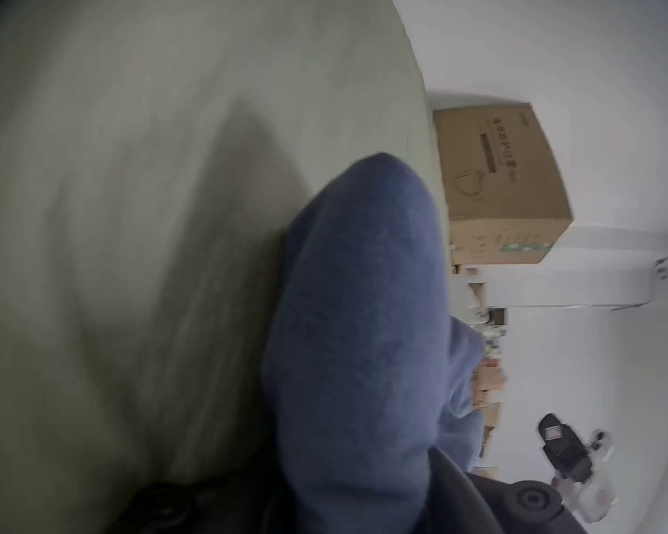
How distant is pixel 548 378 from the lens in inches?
92.10

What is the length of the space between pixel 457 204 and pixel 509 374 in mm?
3045

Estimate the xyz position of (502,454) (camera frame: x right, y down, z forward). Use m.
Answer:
(2.320, 2.504, 2.280)

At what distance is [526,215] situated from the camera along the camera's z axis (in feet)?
2.325

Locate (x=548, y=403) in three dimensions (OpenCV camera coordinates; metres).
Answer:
(2.875, 1.729, 2.225)

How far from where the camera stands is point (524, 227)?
0.724 m

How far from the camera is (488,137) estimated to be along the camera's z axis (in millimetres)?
850

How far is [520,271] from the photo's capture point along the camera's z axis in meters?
2.670

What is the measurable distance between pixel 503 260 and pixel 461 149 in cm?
53.8

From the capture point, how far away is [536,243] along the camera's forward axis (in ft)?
2.612

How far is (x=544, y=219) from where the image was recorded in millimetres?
671

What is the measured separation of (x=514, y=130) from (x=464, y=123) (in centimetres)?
22.2

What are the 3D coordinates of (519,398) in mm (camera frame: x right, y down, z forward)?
(2475, 1676, 2449)

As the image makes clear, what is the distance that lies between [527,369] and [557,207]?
300.6 centimetres

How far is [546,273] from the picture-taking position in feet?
8.185

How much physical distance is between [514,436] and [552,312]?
1.776 meters

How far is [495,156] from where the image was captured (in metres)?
0.816

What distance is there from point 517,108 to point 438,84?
1.273 ft
